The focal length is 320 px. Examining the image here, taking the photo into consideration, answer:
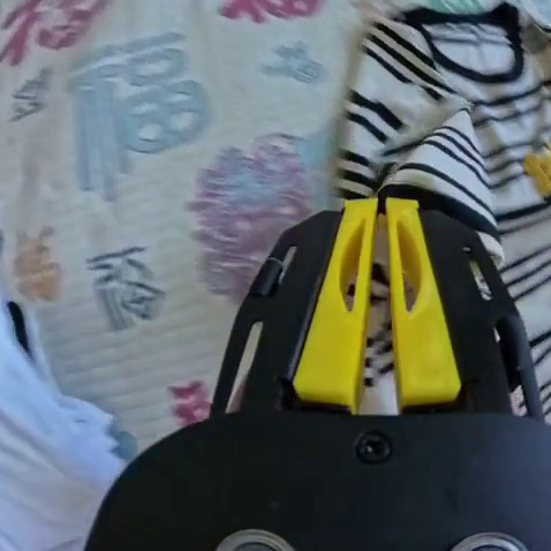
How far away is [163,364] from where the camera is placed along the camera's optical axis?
0.277 metres

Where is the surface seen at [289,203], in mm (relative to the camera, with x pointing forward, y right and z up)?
(275, 11, 61)

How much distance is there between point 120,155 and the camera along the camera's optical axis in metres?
0.282

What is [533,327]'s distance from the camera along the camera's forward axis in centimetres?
25.6

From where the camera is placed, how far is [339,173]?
273mm

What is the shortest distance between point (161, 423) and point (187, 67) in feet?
1.077

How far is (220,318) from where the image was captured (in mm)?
275

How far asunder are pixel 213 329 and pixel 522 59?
0.479 m

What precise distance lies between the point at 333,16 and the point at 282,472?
39.6cm

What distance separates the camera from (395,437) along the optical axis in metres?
0.053

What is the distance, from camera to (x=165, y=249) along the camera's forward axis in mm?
278

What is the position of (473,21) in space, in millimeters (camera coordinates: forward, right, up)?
(266, 234, 321)

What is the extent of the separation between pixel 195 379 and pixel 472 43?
0.468 meters

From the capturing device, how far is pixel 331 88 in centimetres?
27.8

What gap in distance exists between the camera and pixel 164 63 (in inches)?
11.25

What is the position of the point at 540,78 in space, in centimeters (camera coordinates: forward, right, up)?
(26.0, 33.0, 24.5)

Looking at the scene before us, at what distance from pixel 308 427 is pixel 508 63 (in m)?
0.444
